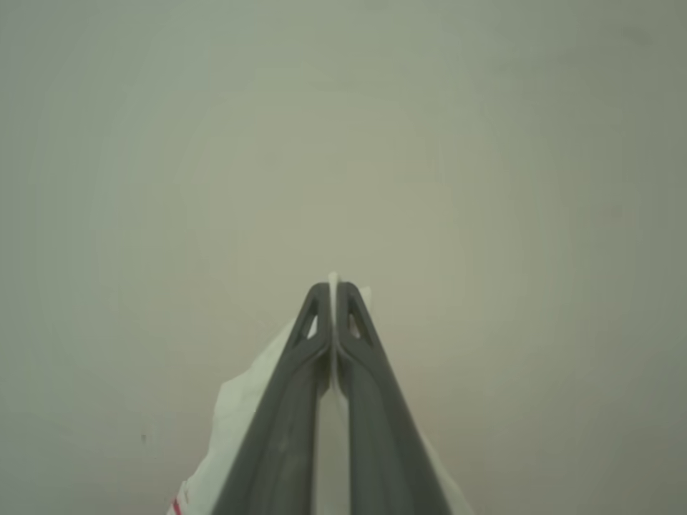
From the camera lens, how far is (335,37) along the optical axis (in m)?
0.36

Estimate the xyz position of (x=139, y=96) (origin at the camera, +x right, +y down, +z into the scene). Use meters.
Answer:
(-0.212, -0.168, 0.361)

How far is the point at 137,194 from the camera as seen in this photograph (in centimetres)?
36.2

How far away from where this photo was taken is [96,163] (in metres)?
0.36

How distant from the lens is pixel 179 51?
0.36m

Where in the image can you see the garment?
(239, 418)

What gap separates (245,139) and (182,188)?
8.2 centimetres

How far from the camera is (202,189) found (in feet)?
1.18

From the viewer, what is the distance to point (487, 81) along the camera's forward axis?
1.142ft

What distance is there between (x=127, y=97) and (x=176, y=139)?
71 mm

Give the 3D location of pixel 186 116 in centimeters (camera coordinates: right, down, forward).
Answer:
(-16.2, -14.6, 36.0)

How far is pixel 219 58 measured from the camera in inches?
14.12

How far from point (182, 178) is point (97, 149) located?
98 millimetres

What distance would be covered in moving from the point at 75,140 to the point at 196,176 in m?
0.14

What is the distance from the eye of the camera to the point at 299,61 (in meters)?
0.36
